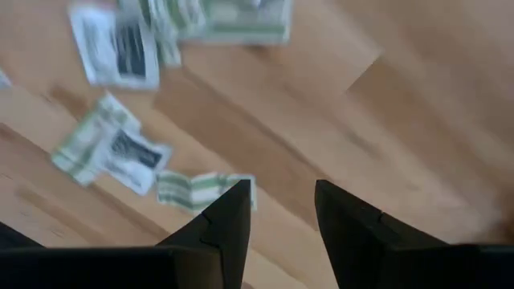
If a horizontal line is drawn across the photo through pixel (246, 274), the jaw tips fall above it.
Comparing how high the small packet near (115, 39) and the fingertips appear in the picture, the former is higher.
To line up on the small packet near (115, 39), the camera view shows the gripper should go up.
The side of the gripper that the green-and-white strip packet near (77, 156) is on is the left.
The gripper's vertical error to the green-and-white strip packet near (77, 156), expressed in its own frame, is 1.0 in down.
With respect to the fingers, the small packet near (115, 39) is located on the left.
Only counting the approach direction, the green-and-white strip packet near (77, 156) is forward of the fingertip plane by 3.6 in.
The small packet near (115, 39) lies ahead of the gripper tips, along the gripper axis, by 3.5 in.
